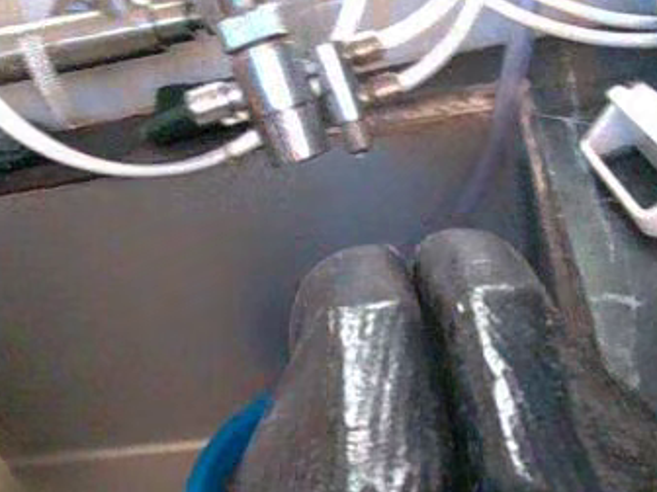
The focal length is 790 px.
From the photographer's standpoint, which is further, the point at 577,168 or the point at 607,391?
the point at 577,168

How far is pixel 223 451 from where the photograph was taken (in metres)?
0.465

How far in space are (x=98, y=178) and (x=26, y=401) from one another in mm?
189

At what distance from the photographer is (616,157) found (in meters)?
0.282

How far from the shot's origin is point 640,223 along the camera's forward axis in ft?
0.792

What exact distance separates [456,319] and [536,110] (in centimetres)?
29.7

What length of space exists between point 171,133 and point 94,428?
0.776 ft

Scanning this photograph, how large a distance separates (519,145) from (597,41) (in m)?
0.062

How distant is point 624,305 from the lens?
21.8cm

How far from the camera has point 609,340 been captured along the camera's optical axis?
20.8cm

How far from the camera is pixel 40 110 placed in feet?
1.521

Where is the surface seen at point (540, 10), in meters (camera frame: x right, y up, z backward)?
(0.101, 0.112, -0.369)

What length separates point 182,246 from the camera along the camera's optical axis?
45.6 cm

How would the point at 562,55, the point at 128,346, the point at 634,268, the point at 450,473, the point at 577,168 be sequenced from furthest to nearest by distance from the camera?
the point at 128,346, the point at 562,55, the point at 577,168, the point at 634,268, the point at 450,473

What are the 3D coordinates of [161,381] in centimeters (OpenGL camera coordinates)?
(-11.0, -8.9, -51.0)

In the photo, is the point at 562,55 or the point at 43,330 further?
the point at 43,330

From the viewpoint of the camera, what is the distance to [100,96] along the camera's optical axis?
18.67 inches

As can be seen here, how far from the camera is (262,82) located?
24.9 cm

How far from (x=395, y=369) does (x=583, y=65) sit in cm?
33.3

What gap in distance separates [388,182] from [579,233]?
17.5cm

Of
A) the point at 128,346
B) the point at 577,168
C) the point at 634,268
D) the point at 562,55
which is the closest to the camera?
the point at 634,268

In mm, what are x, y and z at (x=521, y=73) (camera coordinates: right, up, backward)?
(93, 83, -374)

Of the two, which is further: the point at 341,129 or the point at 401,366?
the point at 341,129
